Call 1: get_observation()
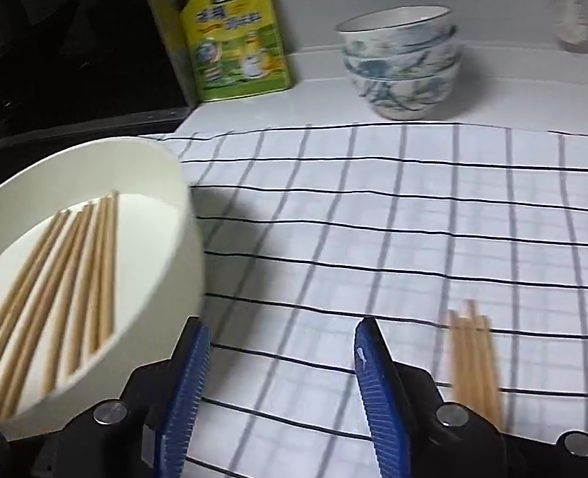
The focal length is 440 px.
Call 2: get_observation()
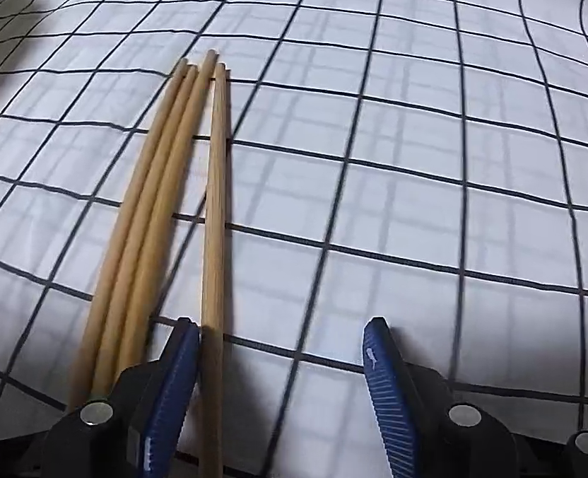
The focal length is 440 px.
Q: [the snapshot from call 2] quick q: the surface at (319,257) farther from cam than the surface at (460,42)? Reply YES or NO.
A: NO
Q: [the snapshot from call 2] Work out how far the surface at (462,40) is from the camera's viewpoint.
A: 8.2 inches
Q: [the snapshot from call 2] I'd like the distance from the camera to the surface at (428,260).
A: 5.5 inches
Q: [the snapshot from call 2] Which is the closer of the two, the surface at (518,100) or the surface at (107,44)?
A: the surface at (518,100)
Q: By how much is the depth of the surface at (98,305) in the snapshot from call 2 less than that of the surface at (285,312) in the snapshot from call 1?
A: 5.9 inches
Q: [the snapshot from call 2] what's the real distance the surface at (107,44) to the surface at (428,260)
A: 8.3 inches
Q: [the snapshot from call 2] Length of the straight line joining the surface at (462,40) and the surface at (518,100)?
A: 2.1 inches
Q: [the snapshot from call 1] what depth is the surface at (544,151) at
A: 12.2 inches
